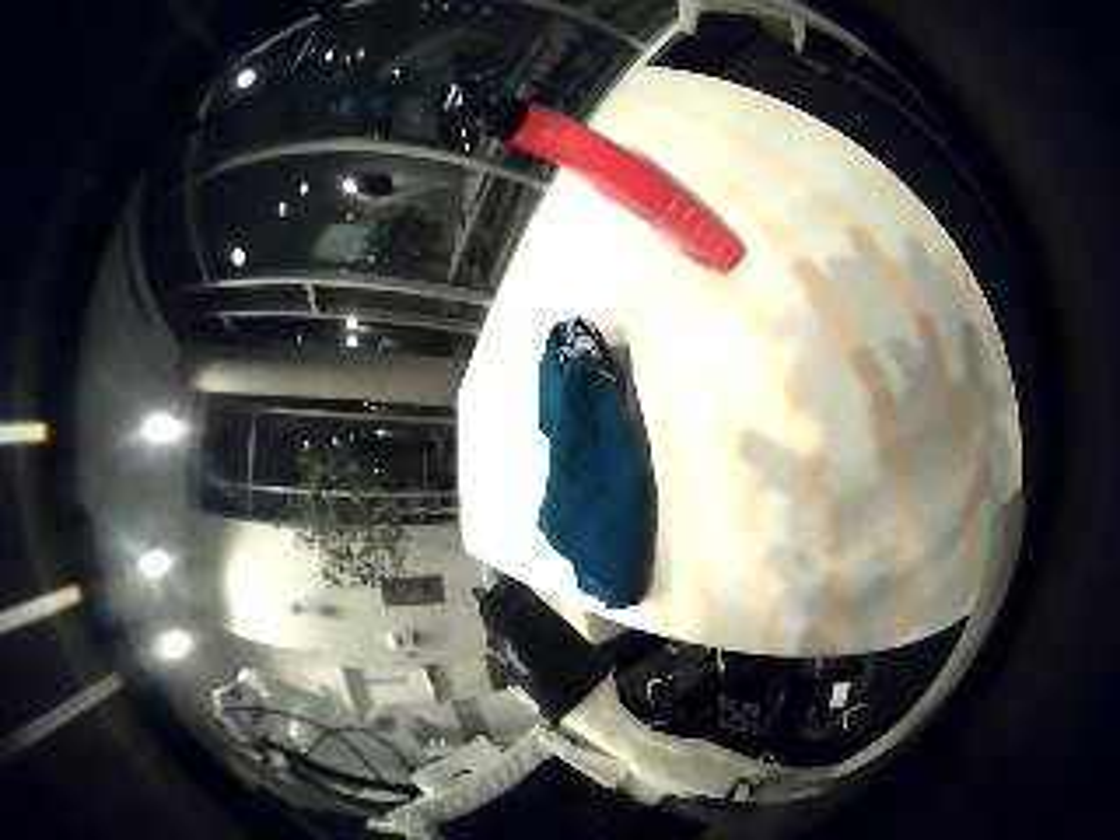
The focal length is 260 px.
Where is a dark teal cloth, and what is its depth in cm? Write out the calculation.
Location: (596, 509)
Opposite edges: (551, 463), (645, 463)
Apparent size = 645 - 551 = 94 px
Physical size ≈ 10.2 cm
Depth = focal length * physical size / apparent size = 260 * 10.2 / 94 = 28.2 cm
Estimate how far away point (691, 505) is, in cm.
24.1
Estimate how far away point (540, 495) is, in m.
0.53
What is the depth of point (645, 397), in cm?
30.9
